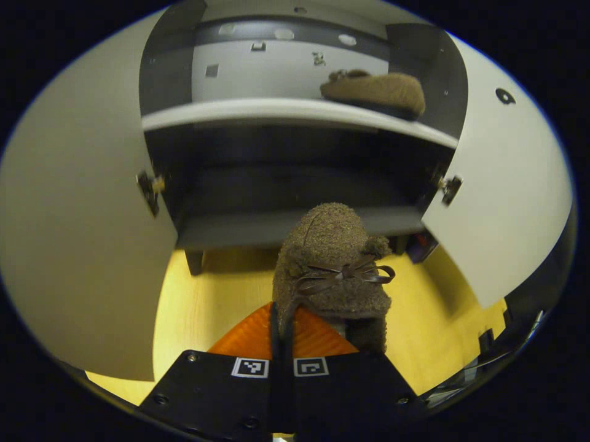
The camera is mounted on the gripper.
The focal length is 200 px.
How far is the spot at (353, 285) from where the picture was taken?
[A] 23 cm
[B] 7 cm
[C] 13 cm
C
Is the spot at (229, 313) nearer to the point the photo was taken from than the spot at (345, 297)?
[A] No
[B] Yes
A
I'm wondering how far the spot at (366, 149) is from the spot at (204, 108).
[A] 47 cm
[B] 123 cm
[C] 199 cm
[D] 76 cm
A
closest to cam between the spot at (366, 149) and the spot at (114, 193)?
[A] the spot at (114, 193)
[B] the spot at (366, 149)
A
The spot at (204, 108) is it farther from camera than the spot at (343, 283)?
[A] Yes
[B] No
A
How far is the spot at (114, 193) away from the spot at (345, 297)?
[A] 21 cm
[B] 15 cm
A
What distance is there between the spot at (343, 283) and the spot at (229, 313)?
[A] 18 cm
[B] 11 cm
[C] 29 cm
C
